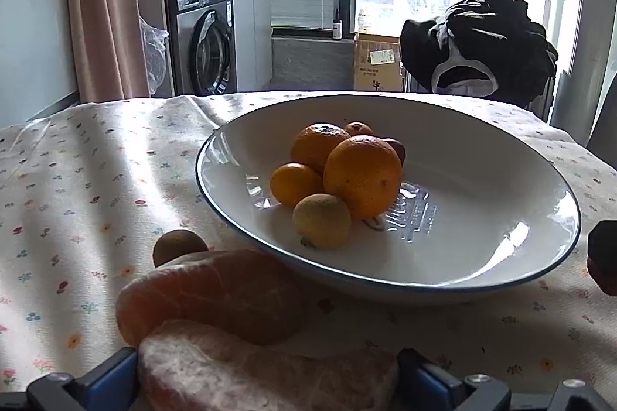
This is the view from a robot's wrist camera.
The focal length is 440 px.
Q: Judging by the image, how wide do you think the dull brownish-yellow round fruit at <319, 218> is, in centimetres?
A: about 2.8 cm
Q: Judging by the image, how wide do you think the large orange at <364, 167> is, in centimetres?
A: about 4.1 cm
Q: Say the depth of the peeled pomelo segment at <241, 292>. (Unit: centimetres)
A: about 16.4 cm
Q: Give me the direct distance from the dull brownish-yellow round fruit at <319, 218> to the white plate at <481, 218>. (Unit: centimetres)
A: about 10.6 cm
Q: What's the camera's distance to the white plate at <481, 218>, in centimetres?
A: about 23.4 cm
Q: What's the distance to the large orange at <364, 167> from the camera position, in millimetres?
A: about 208 mm
